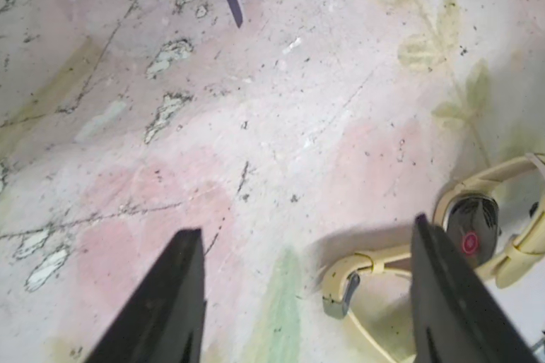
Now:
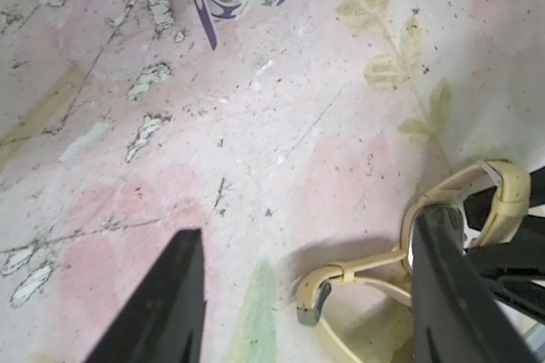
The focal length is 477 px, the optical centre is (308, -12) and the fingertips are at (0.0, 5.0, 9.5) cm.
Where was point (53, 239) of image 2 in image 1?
[69, 222]
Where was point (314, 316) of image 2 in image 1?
[341, 308]
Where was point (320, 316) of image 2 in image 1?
[348, 307]
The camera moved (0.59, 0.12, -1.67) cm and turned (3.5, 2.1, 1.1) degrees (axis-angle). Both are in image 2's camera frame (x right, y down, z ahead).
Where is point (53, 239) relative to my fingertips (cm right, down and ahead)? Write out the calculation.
In image 1: (69, 222)
Lens distortion: small
Corrected for the turn = (69, 222) rotated by (-3.5, -2.1, -1.1) degrees = (43, 269)
Disparity in y = 269 - 239 = 30 px
Pixels from centre = 269 - (-12) = 281 px
Depth = (focal length * move down - pixels from centre * move ahead) / disparity = (477 * 0.12 - 281 * (-1.67)) / 30 = (57.24 - (-469.27)) / 30 = 526.51 / 30 = 17.6 cm
Right of the camera: about -9.5 cm
Down from the camera: about 8.7 cm
Offset = (right, down, depth) - fingertips = (-9.5, 8.7, 17.6) - (0.0, 5.0, 9.5) = (-9.5, 3.7, 8.1) cm
Between the fingers? no
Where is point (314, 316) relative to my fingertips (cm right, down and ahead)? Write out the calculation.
In image 1: (341, 308)
Lens distortion: small
Corrected for the turn = (341, 308) rotated by (-3.5, -2.1, -1.1) degrees = (331, 351)
Disparity in y = 351 - 316 = 35 px
Pixels from centre = 351 - (-12) = 363 px
Depth = (focal length * move down - pixels from centre * move ahead) / disparity = (477 * 0.12 - 363 * (-1.67)) / 35 = (57.24 - (-606.21)) / 35 = 663.45 / 35 = 19.0 cm
Right of the camera: about 0.2 cm
Down from the camera: about 12.3 cm
Offset = (right, down, depth) - fingertips = (0.2, 12.3, 19.0) - (0.0, 5.0, 9.5) = (0.2, 7.3, 9.5) cm
Between the fingers? no
